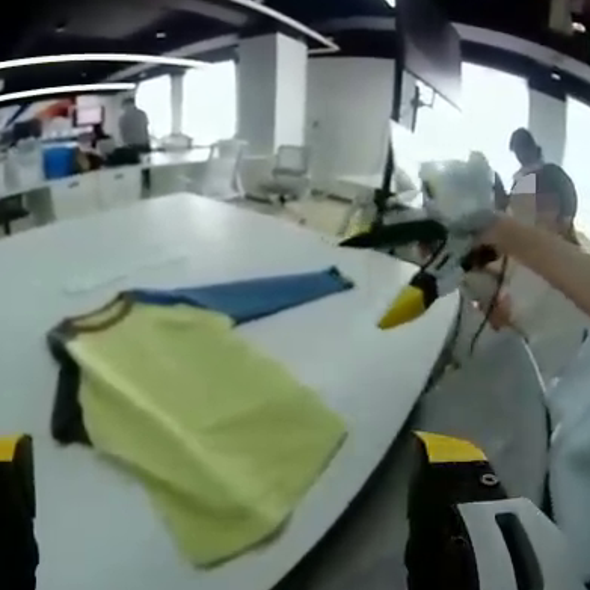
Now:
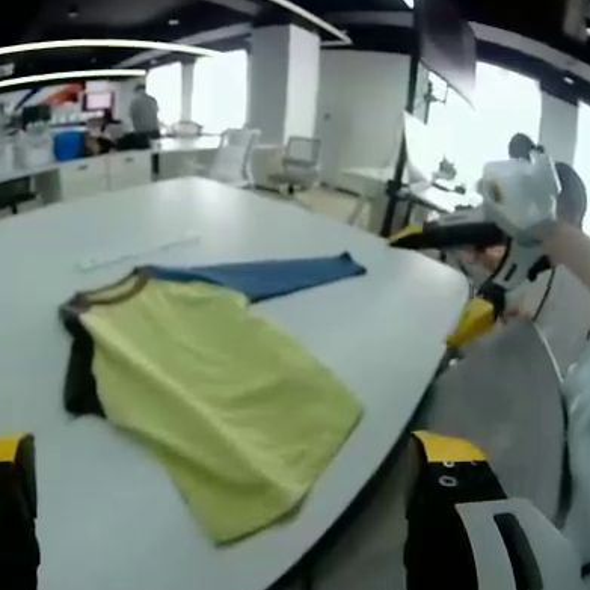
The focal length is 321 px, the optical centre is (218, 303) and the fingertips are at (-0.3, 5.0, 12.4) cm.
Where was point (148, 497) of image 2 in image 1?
[131, 523]
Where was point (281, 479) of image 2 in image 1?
[261, 503]
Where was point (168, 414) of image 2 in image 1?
[150, 441]
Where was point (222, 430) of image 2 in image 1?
[203, 457]
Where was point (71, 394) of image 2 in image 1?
[59, 422]
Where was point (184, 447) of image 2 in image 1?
[166, 474]
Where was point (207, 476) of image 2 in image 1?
[187, 502]
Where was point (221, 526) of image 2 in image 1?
[201, 550]
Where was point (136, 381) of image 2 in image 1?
[120, 409]
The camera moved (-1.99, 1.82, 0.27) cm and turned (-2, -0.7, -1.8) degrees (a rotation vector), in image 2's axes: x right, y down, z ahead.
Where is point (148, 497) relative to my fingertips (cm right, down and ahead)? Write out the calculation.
Match in image 1: (131, 523)
Lens distortion: too large to triangulate
Depth by eye ~ 24.0 cm
Right of the camera ~ -6.1 cm
Down from the camera ~ 17.1 cm
Offset = (right, down, depth) - fingertips = (-6.1, 17.1, 24.0) - (-0.3, 5.0, 12.4) = (-5.8, 12.1, 11.6) cm
Would closing now pinch that exact spot? no
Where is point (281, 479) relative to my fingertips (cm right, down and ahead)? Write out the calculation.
Match in image 1: (261, 503)
Lens distortion: too large to triangulate
Depth by eye ~ 24.4 cm
Right of the camera ~ 5.5 cm
Down from the camera ~ 15.2 cm
Offset = (right, down, depth) - fingertips = (5.5, 15.2, 24.4) - (-0.3, 5.0, 12.4) = (5.8, 10.2, 12.0) cm
Would closing now pinch that exact spot? no
